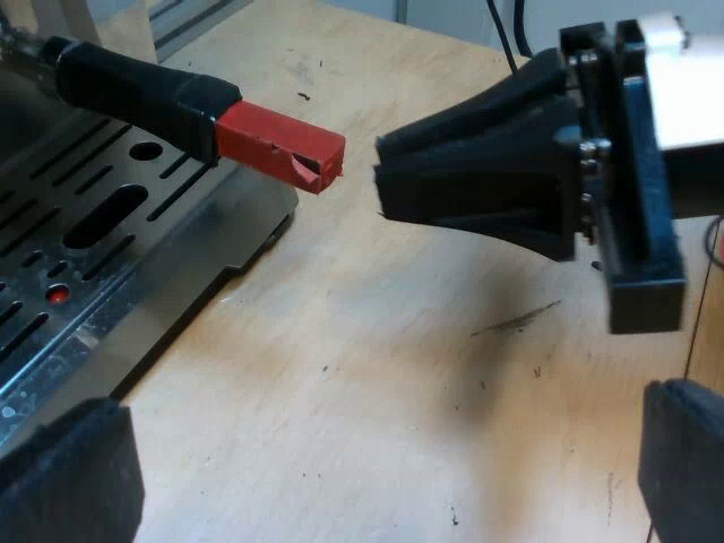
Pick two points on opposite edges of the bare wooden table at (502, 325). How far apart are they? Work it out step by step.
True size ≈ 25.7 cm
Edges: (244, 276), (683, 361)
Apparent size = √((683 − 244)² + (361 − 276)²) = 447 px
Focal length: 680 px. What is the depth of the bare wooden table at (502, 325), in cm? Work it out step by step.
Distance = focal length × true size / apparent size = 680 × 25.7 / 447 = 39.1 cm
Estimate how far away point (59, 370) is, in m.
0.30
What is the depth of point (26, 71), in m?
0.28
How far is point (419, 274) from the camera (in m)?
0.42
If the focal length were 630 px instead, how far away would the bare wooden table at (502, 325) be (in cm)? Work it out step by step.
Distance = focal length × true size / apparent size = 630 × 25.7 / 447 = 36.2 cm
